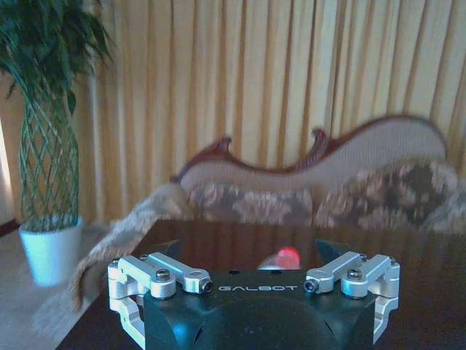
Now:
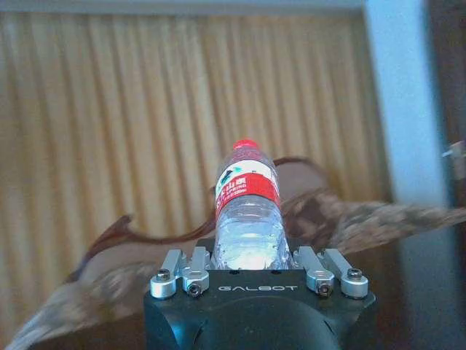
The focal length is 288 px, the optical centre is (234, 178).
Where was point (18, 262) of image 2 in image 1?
[134, 155]
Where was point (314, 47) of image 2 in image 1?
out of view
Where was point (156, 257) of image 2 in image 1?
[245, 181]
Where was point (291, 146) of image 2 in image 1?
[414, 101]
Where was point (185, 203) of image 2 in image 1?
[281, 137]
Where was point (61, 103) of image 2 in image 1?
[187, 15]
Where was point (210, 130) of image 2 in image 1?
[326, 67]
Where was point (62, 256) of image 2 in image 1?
[166, 159]
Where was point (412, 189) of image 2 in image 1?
out of view
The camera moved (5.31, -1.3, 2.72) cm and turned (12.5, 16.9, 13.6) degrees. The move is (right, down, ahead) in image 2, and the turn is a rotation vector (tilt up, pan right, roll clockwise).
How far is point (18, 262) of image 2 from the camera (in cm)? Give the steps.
In image 1: (134, 155)
Lens distortion: small
Without the rotation = (134, 155) rotated by (-12.5, -16.9, -13.6) degrees = (27, 260)
Disparity in x = 27 - 18 = 9 px, too small to triangulate
Depth by eye ≈ 185.4 cm
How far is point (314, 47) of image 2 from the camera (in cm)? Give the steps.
In image 1: out of view, so can't triangulate
Depth by eye ≈ 260.6 cm
